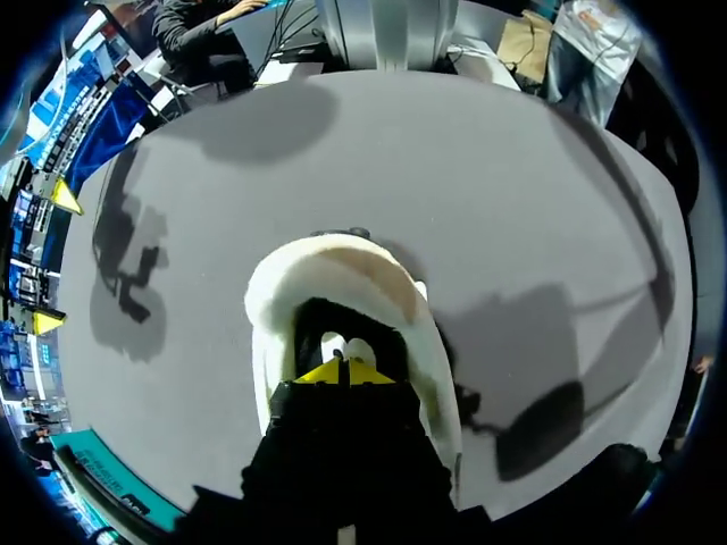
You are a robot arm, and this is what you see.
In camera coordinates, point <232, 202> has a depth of 0.20 m.
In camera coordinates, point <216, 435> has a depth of 0.16 m.
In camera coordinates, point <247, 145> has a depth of 0.21 m.
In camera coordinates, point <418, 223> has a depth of 0.18 m.
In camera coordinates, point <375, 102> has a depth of 0.20 m.
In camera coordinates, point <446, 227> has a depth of 0.17 m.
